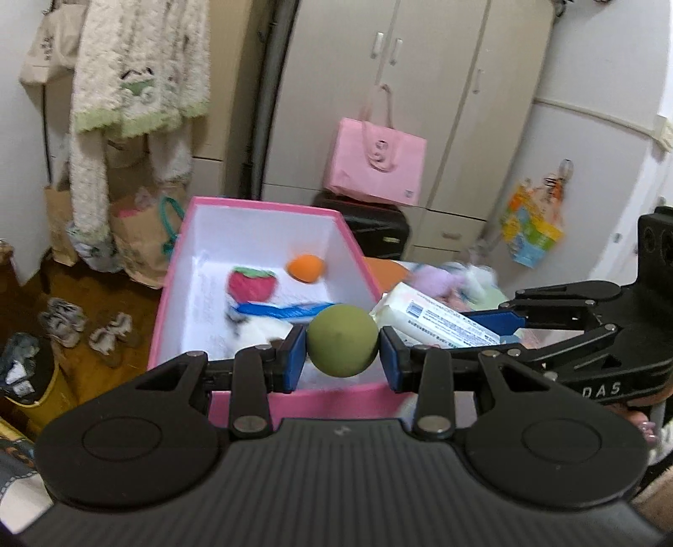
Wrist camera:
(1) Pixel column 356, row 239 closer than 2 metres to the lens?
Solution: Yes.
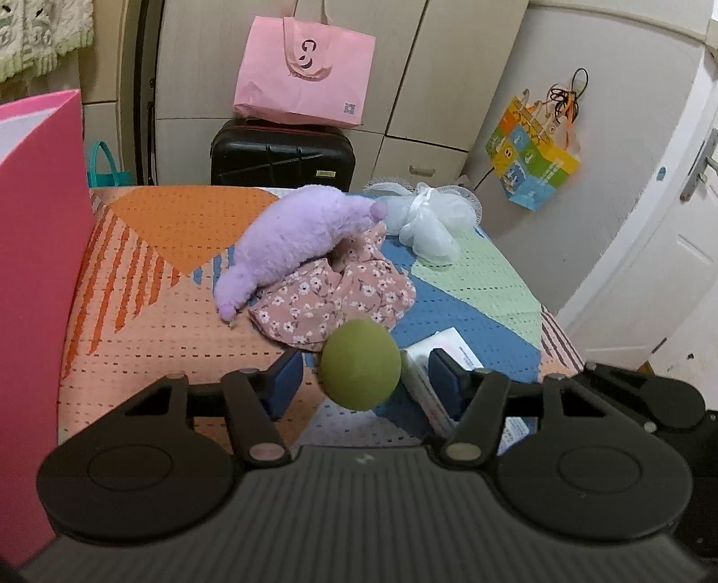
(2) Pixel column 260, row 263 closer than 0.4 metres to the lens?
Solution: Yes.
